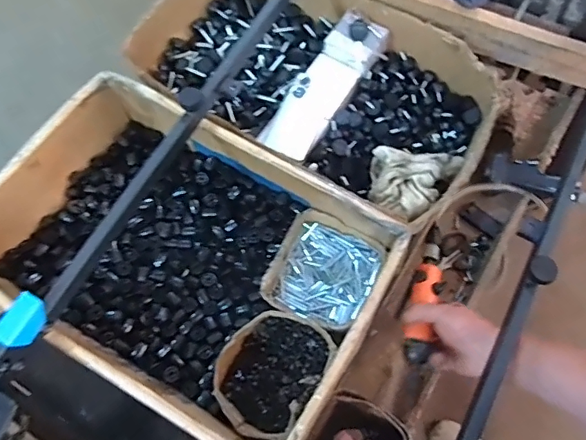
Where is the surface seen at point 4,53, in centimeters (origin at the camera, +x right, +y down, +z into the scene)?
(-108.0, -62.3, 187.8)

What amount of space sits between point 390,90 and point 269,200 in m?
0.30

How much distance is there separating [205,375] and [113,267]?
21.4cm

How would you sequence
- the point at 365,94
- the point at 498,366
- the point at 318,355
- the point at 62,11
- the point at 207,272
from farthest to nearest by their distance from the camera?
the point at 62,11 > the point at 365,94 > the point at 207,272 > the point at 318,355 > the point at 498,366

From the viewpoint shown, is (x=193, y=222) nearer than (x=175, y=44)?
Yes

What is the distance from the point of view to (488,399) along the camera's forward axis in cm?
52.4

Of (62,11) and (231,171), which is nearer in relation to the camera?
(231,171)

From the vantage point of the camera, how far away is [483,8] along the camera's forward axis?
0.75 meters

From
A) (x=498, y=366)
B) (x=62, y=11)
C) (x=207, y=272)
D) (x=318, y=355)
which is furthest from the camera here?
(x=62, y=11)

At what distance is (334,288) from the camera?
0.74 metres

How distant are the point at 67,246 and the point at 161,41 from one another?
1.290 feet

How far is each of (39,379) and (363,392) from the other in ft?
1.70

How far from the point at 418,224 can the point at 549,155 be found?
35.3cm

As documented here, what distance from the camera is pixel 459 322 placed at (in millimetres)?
636

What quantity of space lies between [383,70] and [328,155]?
0.19m

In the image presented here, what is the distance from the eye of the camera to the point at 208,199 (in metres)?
0.78

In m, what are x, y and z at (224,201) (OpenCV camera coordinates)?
(-0.108, -0.029, 0.781)

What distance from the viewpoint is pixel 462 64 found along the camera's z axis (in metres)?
0.79

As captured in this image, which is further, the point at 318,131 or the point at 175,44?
the point at 175,44

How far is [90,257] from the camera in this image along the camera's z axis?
0.60 m

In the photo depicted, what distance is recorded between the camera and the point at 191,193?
79.2cm

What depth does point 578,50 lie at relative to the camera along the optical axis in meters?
0.72

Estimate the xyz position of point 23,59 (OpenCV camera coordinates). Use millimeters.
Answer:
(-1010, -605, 1878)
